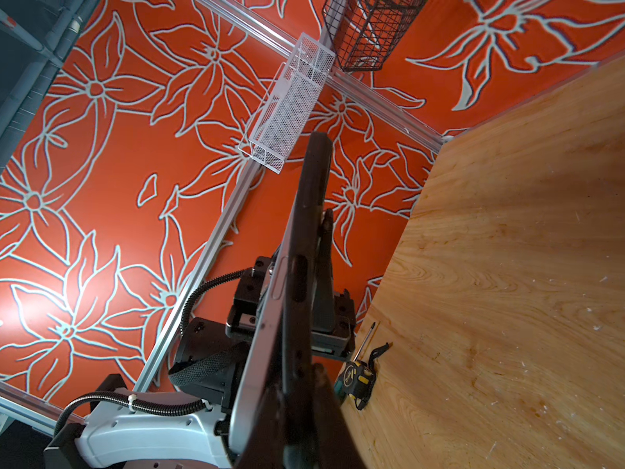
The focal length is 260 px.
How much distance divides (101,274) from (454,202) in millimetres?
827

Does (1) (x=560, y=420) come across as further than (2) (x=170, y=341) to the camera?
No

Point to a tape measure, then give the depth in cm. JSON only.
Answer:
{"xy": [354, 380], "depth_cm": 53.1}

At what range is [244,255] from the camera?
0.683 m

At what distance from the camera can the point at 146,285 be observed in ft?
2.097

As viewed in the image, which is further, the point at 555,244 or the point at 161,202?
the point at 161,202

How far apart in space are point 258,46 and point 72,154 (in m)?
0.534

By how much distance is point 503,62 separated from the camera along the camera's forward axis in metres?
0.483

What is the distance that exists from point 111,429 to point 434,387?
1.348 ft

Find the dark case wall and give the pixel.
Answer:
[308,212]

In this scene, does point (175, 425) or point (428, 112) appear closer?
point (175, 425)

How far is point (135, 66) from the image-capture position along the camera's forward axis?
2.069 ft

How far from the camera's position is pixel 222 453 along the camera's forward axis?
0.257 meters

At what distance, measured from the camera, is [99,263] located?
0.620 m

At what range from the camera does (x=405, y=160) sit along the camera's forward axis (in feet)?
2.496

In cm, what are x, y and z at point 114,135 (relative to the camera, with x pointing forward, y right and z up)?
(62.3, -49.5, 23.3)

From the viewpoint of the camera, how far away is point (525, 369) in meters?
0.302

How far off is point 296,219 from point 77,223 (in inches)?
30.44

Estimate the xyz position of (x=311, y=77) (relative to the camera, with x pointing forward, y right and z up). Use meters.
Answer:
(0.610, -0.005, 0.346)
